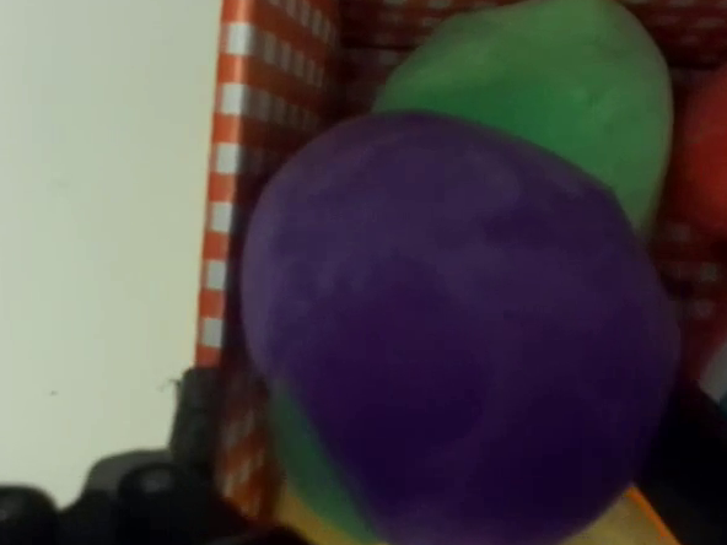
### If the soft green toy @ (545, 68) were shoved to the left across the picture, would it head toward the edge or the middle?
the middle

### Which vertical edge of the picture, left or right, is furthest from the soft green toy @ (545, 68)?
left

